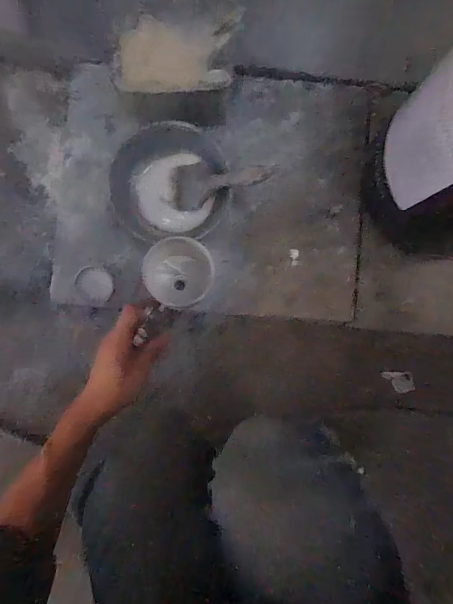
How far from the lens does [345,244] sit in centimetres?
57.7

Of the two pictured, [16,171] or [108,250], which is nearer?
[108,250]

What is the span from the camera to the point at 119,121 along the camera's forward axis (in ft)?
1.821

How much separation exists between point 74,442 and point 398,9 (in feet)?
2.406

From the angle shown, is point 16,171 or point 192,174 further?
point 16,171

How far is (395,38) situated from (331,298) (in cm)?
41.3

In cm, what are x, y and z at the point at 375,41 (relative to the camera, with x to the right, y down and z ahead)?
(23.6, -41.4, 55.8)

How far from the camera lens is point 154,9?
0.584 meters

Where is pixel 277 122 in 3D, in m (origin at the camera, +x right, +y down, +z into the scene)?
(0.084, -0.295, 0.578)

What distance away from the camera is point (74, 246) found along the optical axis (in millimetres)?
568

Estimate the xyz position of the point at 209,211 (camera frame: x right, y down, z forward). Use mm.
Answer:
(-27, -140, 545)

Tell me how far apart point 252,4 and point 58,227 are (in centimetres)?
48.9

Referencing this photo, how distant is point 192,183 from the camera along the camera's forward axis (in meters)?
0.532

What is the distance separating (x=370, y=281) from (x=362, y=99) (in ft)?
0.994

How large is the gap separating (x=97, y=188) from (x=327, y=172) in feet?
1.234

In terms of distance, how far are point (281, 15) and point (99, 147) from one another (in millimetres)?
376

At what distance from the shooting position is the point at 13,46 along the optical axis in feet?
1.780

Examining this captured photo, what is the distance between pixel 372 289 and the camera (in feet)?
2.031

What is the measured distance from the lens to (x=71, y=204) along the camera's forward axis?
573mm

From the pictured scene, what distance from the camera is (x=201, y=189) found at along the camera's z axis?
20.95 inches
